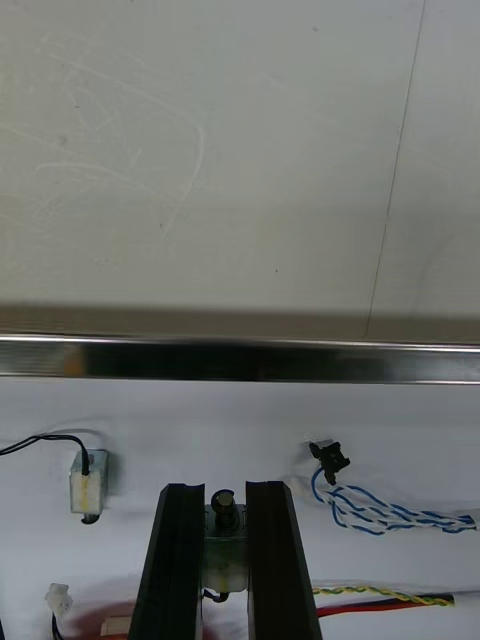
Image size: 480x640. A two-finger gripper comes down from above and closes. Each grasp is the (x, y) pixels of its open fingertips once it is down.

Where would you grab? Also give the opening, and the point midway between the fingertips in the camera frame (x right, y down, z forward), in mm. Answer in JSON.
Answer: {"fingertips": [[44, 467], [137, 463]], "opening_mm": 33, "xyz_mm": [-50, 56, 140]}

